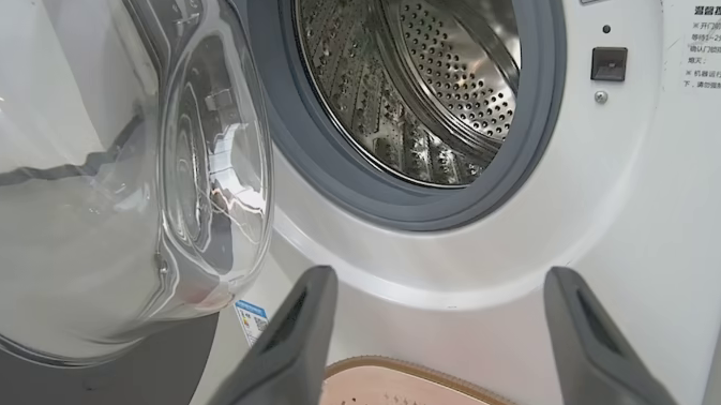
(1) Depth of pixel 359,94 from the viewer? No need to be exact. Reply in plain English.
Solution: The depth of pixel 359,94 is 67cm.
(2) Depth of pixel 682,126 from the viewer? No need to be exact. Reply in plain English.
Solution: The depth of pixel 682,126 is 30cm.
(3) Depth of pixel 468,350 from the viewer? No need to be exact. Reply in plain English.
Solution: The depth of pixel 468,350 is 51cm.
